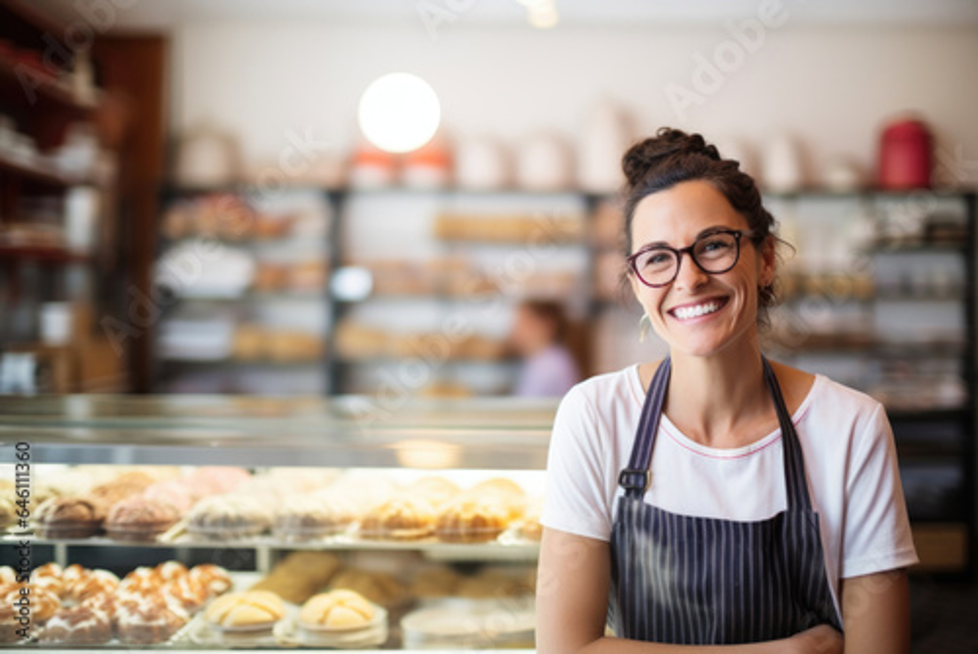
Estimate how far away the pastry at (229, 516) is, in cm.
170.2
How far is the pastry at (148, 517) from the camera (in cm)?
169.7
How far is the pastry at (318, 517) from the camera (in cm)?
172.0
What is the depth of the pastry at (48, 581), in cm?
168.7
